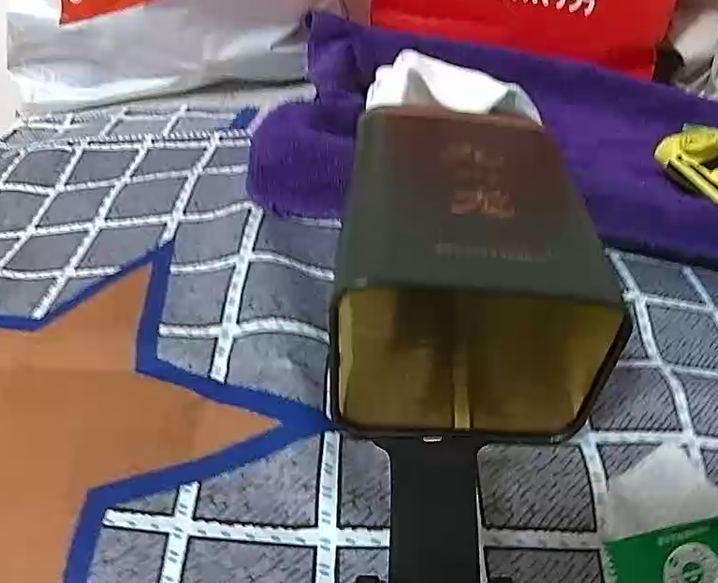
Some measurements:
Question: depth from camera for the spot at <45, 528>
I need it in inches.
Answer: 5.7 in

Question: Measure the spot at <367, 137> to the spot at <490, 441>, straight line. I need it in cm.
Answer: 11.6 cm

